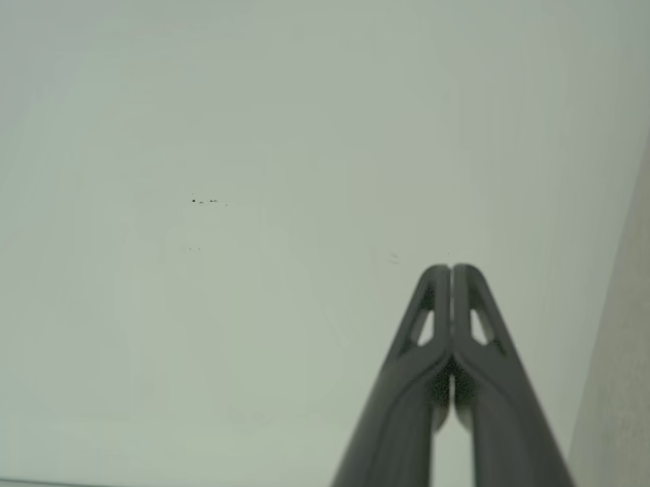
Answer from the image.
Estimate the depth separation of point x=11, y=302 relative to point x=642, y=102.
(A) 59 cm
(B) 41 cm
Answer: (B)
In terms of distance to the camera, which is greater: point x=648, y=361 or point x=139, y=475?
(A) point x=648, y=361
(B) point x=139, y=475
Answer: (B)
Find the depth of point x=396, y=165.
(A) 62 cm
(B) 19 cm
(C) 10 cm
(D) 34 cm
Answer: (A)
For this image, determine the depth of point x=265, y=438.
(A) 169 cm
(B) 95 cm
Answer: (B)
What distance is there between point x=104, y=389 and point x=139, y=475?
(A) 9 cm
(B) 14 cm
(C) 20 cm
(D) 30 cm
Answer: (C)
